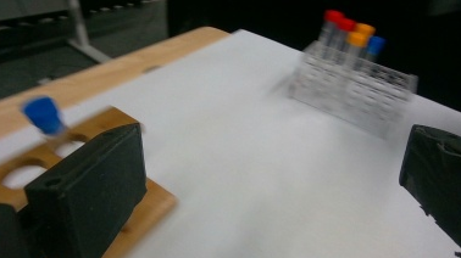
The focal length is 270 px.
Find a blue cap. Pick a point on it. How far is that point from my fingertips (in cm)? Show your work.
Where the fingertips would meet: at (270, 142), depth ≈ 11.4 cm
Blue cap: at (39, 110), depth ≈ 14.8 cm
Forward = object depth - fingertip depth = 14.8 - 11.4 = 3.4 cm
Right of the fingertips ≈ -12.7 cm
Down from the fingertips ≈ -1.6 cm
Distance = √(forward² + right² + down²) = √(3.4² + (-12.7)² + (-1.6)²) = 13.2 cm
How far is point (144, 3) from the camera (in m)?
2.382
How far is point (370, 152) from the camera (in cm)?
35.0
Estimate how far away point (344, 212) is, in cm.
27.1
